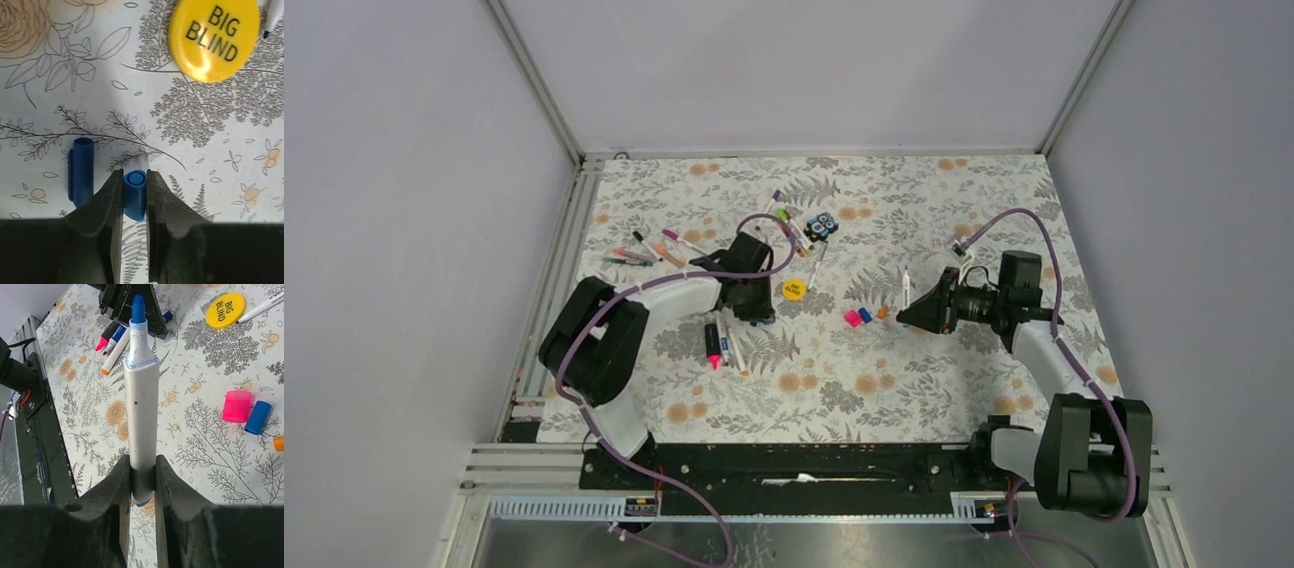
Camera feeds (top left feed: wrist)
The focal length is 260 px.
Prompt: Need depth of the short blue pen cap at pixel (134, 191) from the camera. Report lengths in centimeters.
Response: 12.3 centimeters

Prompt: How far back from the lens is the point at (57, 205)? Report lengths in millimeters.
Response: 152 millimeters

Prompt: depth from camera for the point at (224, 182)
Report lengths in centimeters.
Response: 18.4 centimeters

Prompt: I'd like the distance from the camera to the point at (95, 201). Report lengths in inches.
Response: 3.6 inches

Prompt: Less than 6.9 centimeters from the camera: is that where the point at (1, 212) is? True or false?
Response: false

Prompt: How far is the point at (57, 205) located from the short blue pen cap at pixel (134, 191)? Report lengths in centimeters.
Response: 5.6 centimeters

